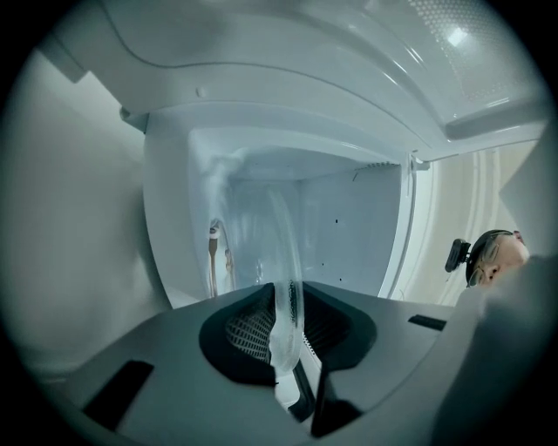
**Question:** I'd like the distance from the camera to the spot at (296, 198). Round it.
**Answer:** around 32 centimeters

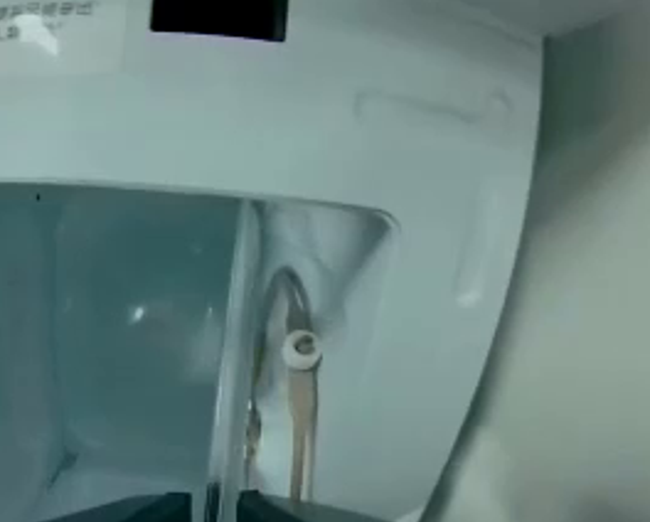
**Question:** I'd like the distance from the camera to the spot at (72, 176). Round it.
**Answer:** around 5 centimeters

